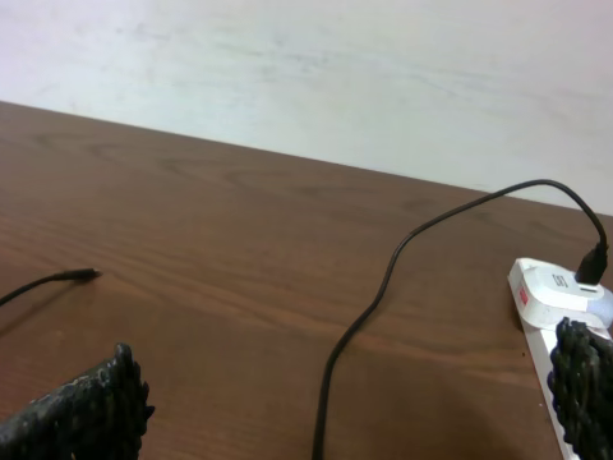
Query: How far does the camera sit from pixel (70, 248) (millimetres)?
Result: roughly 404 mm
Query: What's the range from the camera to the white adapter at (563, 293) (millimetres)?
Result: roughly 302 mm
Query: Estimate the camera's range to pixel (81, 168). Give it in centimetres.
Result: roughly 54.3 cm
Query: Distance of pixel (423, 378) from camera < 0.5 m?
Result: yes
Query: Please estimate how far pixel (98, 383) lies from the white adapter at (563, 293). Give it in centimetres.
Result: roughly 32.4 cm
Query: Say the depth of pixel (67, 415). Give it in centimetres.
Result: roughly 7.1 cm
